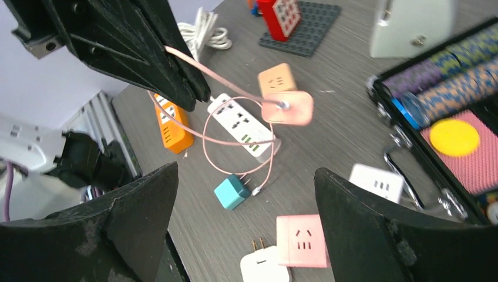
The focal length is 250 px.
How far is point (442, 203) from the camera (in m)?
0.288
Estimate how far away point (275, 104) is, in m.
0.213
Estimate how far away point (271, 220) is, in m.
0.387
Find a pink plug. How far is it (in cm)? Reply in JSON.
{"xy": [301, 246], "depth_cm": 30.1}
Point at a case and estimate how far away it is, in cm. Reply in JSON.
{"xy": [458, 202], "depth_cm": 27.8}
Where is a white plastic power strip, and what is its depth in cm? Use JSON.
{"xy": [244, 127], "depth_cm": 44.1}
